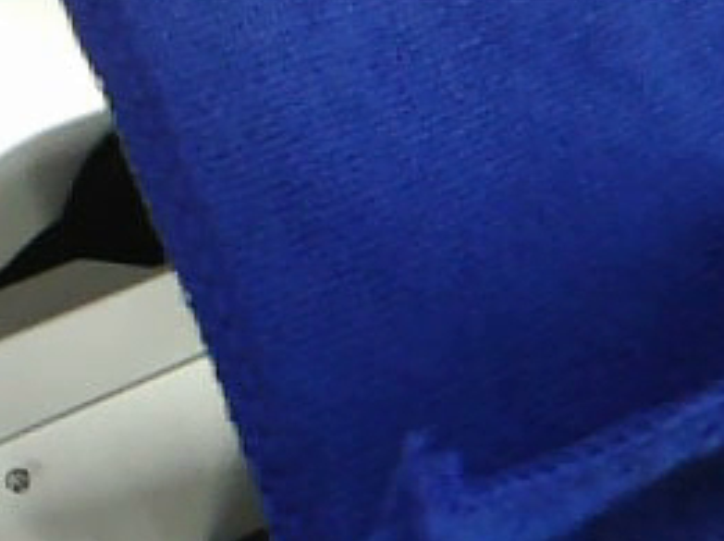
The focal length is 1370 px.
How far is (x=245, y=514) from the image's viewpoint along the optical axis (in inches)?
21.18

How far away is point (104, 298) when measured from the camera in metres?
0.508

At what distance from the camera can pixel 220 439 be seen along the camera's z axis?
20.47 inches

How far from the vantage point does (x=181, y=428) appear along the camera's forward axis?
0.510 meters

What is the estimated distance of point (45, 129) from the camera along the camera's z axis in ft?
0.852

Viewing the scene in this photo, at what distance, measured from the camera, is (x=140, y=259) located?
60.9 cm

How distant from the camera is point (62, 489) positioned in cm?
49.5
